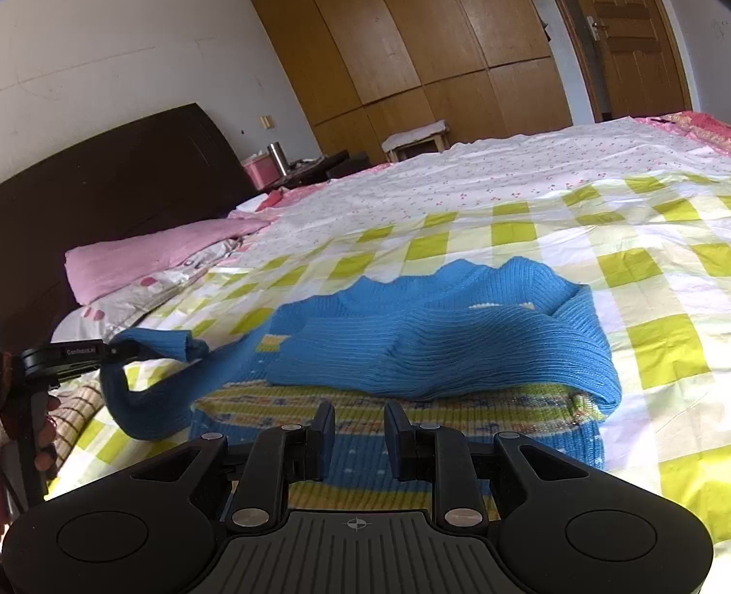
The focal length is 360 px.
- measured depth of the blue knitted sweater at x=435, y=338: 280 millimetres
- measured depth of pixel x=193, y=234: 1018 millimetres
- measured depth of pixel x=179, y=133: 1325 millimetres
